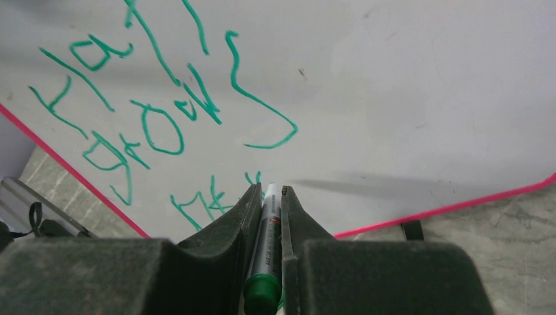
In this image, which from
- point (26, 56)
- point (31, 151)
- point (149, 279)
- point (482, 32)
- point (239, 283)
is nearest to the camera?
point (149, 279)

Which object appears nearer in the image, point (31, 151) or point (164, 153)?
point (164, 153)

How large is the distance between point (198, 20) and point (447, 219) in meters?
0.24

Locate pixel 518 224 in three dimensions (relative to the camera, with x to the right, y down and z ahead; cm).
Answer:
(18.5, 5.3, 22.1)

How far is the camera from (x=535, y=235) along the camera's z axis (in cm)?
21.5

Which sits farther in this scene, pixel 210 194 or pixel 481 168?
pixel 210 194

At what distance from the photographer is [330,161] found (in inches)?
8.06

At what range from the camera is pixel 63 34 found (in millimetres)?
165

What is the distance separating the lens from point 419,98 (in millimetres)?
171

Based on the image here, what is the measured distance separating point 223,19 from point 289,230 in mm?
122

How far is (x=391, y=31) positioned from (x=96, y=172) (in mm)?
237

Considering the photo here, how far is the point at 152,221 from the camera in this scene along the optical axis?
0.857 ft

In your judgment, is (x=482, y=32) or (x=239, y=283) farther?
(x=482, y=32)

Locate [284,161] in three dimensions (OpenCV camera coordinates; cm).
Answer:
(0.1, 0.3, 20.8)

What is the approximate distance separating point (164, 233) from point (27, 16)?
19.2 cm

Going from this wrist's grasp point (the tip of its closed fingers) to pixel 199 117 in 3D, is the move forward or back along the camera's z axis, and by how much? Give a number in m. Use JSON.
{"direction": "forward", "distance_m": 0.042}

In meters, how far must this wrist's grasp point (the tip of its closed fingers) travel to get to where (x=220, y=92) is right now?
0.07

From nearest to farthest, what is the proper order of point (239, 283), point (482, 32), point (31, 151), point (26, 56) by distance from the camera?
1. point (239, 283)
2. point (482, 32)
3. point (26, 56)
4. point (31, 151)

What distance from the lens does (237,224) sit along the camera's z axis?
0.302ft

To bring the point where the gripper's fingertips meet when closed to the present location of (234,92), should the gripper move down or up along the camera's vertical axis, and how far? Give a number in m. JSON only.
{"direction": "up", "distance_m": 0.059}

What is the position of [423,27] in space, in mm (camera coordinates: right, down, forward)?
(73, -67, 148)

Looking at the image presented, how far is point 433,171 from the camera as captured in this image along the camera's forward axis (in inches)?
7.99

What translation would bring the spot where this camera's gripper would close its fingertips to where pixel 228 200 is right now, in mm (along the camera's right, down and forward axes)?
(-40, 18, 88)

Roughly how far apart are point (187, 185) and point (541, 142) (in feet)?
0.83

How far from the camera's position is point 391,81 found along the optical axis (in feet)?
0.55

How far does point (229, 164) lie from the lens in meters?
0.21

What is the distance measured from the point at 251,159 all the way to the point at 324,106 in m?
0.07
